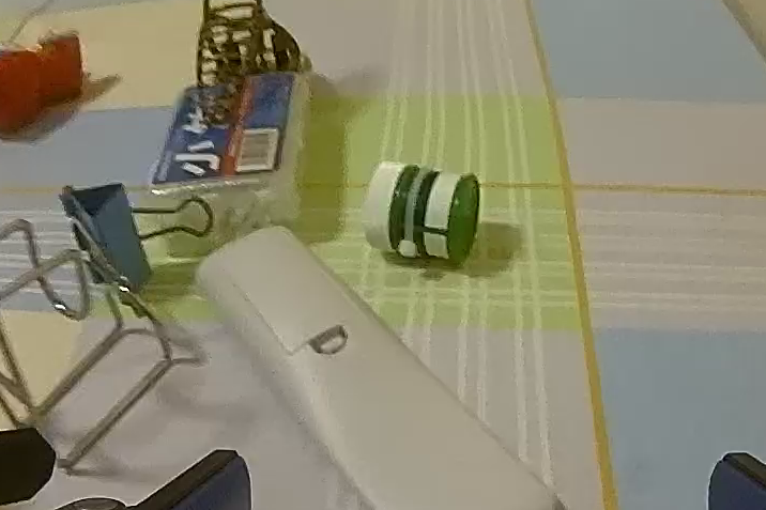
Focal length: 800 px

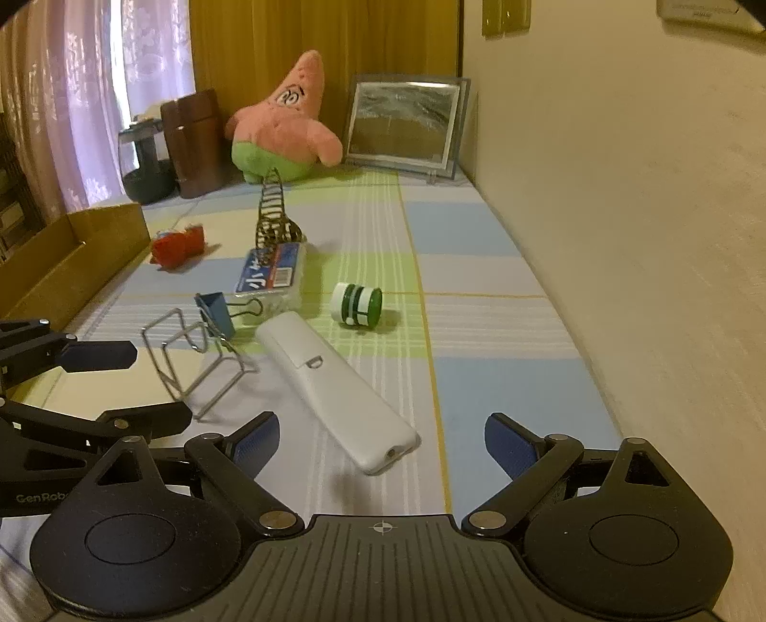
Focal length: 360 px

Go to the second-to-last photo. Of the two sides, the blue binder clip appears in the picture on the left.
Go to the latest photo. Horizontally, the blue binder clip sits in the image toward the left.
